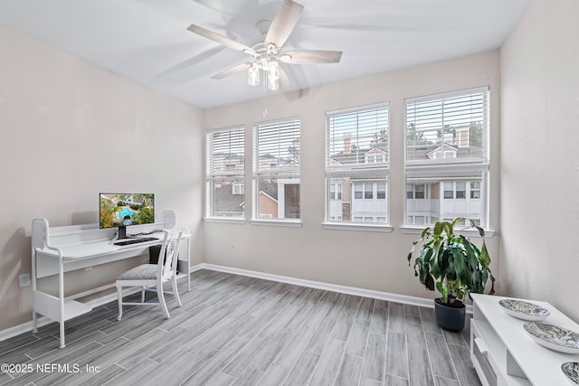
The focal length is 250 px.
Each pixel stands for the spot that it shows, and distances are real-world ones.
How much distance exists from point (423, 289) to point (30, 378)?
3.45 meters

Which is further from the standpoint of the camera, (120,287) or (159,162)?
(159,162)

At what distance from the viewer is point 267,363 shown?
6.22 feet

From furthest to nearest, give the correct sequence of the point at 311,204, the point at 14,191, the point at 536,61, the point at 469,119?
the point at 311,204 > the point at 469,119 > the point at 14,191 > the point at 536,61

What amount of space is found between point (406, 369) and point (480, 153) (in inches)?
86.9

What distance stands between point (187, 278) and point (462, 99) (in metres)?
4.06

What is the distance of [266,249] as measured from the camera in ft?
12.2

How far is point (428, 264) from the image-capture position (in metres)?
2.31

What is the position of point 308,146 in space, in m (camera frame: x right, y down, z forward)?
(0.27, -0.63, 3.46)

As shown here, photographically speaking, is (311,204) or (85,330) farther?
(311,204)

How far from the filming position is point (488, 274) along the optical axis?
2.54 meters

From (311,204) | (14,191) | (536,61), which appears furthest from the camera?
(311,204)

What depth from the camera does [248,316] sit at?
2.60m

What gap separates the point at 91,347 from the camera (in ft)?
6.78

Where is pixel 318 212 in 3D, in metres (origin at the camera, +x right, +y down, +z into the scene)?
(0.39, 0.27, 3.37)

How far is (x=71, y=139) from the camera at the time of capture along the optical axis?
265 centimetres

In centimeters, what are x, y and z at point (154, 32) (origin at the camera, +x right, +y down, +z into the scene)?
(-122, -145, 227)

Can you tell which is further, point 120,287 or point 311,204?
point 311,204

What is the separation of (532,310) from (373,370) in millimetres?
1071

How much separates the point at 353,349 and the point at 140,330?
1.92 meters

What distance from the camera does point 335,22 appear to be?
2119 millimetres

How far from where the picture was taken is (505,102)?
2.40 metres

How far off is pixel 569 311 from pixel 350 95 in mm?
2739
